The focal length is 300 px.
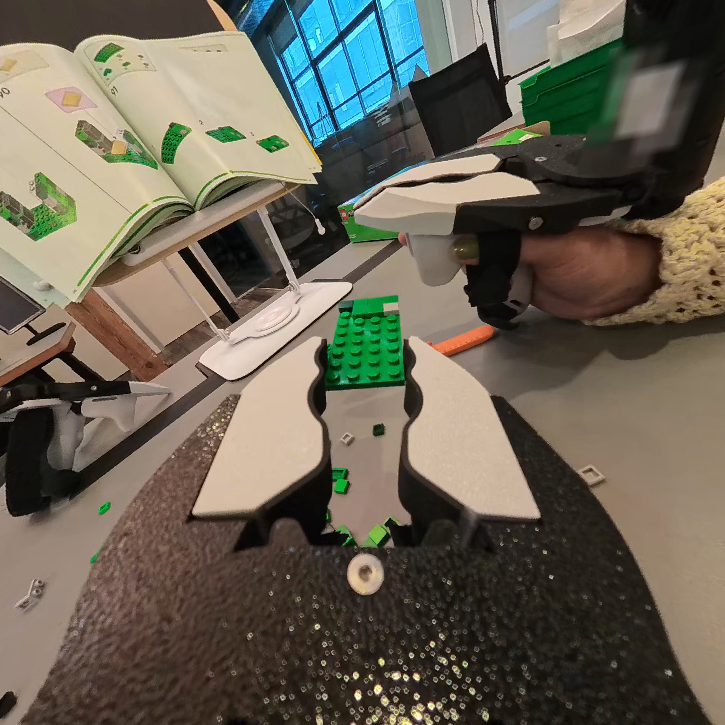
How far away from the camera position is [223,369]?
401mm

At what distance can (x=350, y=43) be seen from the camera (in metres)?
4.103

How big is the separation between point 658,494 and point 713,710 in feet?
0.217

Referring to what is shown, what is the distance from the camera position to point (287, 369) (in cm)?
10.5

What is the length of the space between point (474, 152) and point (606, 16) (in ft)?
1.629

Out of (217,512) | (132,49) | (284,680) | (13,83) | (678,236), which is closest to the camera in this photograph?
(284,680)

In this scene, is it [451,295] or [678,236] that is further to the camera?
[451,295]

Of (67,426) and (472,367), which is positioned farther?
(67,426)

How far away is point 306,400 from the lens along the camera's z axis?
0.300 feet

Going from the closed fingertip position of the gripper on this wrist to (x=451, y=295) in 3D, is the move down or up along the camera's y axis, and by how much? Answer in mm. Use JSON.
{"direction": "up", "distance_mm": 63}

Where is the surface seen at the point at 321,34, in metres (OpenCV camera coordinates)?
(-0.564, -4.550, 4.225)

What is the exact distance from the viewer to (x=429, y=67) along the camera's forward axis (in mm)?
3477

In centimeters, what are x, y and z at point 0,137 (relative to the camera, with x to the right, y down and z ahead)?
(-30.5, -19.0, 25.7)

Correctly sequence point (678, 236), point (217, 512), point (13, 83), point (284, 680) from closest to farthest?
1. point (284, 680)
2. point (217, 512)
3. point (678, 236)
4. point (13, 83)

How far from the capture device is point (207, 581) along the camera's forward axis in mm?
48

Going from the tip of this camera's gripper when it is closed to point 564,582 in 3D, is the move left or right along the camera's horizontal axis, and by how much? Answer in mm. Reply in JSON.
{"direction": "right", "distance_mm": 34}

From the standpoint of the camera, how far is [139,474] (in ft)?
0.967

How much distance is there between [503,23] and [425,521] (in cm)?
491.7

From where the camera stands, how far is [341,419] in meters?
0.244

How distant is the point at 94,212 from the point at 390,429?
0.319 m

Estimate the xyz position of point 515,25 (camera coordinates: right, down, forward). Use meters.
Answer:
(1.565, -3.440, 3.101)

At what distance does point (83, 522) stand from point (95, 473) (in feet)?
0.246

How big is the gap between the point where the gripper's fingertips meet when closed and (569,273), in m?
0.134

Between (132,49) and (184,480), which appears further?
(132,49)

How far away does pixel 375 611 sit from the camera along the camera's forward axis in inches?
1.78

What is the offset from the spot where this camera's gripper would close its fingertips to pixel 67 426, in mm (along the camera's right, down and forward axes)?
(-328, 80, 194)

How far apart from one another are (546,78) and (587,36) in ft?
0.225
